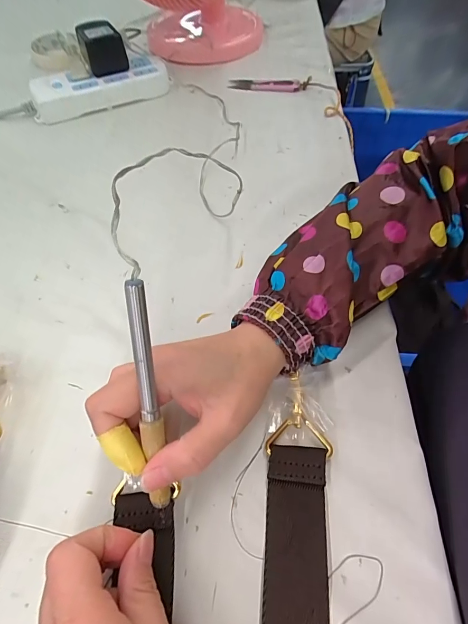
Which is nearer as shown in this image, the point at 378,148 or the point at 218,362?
the point at 218,362

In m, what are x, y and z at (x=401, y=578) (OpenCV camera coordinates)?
(0.093, 0.149, 0.194)

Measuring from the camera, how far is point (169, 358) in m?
0.187

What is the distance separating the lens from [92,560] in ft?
0.526

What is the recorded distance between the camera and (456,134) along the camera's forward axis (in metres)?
0.253

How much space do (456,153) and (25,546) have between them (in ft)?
1.213

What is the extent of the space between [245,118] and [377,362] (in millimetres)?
362

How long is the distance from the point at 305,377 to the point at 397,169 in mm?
180

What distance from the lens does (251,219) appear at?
14.01 inches

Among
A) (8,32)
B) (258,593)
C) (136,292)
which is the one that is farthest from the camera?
(8,32)

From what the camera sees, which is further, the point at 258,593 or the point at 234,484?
the point at 234,484

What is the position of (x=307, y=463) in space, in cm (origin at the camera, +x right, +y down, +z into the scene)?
(4.6, 9.6, 22.0)

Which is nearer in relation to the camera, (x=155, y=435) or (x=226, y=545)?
(x=155, y=435)

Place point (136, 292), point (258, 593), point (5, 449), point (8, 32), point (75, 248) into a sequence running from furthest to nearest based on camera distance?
point (8, 32) → point (75, 248) → point (5, 449) → point (258, 593) → point (136, 292)

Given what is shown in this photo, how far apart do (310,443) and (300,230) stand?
185 mm

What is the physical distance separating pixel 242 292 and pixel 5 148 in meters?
0.361

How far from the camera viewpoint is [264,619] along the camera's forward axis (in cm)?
18.2

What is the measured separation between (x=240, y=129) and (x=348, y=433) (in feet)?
1.262

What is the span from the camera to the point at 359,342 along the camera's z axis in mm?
272

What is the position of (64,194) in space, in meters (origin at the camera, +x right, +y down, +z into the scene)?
(-0.187, -0.130, 0.384)

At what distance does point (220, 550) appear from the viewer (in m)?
0.202

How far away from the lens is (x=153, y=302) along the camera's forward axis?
0.302 metres

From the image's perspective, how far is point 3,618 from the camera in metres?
0.189
